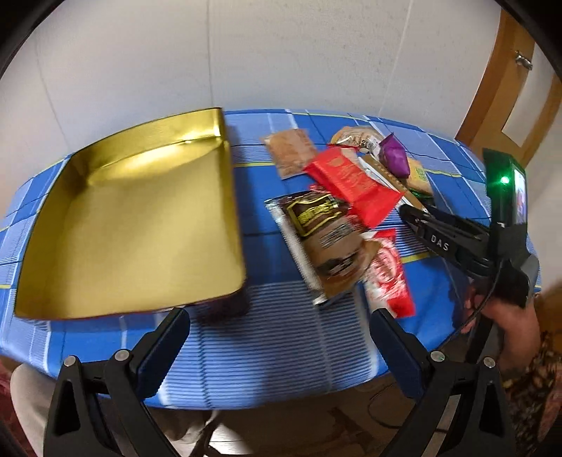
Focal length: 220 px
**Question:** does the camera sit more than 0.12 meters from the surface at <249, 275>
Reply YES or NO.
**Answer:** YES

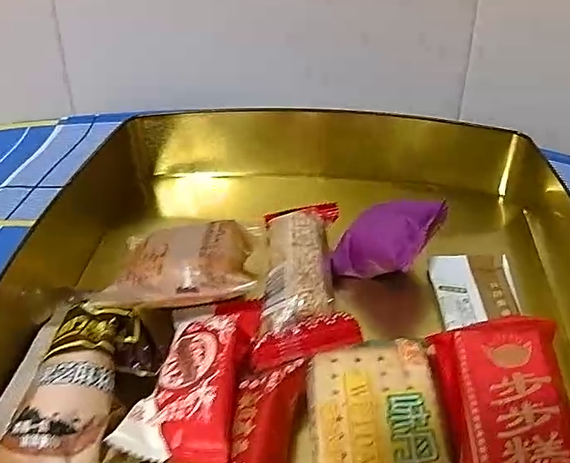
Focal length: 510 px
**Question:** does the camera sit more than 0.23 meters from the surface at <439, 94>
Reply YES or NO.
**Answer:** YES

